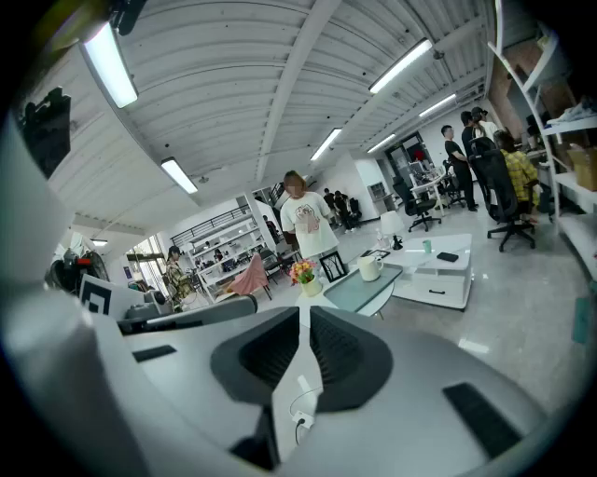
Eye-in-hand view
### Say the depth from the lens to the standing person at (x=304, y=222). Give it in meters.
1.376

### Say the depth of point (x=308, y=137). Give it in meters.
2.996

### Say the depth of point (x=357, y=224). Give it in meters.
5.153

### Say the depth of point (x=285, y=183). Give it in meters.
1.368

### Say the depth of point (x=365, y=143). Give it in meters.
4.235

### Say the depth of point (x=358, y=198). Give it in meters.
4.827

